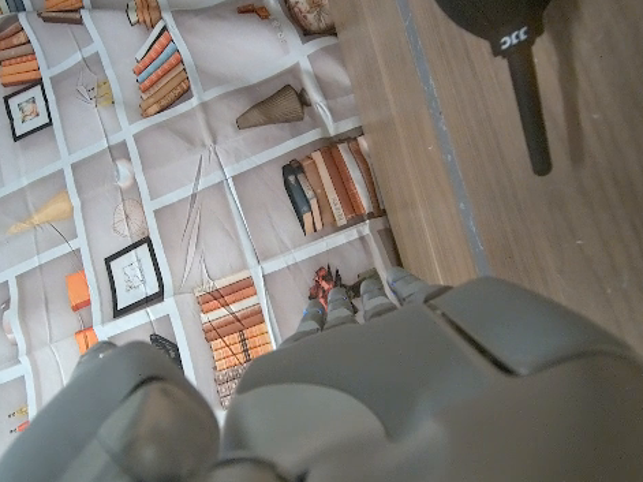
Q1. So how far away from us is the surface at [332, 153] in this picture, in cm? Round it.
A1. Roughly 51 centimeters

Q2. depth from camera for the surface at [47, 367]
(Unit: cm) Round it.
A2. Roughly 48 centimeters

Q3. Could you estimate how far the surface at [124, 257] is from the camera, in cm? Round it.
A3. Roughly 50 centimeters

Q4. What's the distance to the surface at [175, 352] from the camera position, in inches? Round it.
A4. Roughly 19 inches

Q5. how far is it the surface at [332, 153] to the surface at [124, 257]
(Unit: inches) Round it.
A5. Roughly 16 inches

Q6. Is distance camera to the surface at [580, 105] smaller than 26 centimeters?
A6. Yes

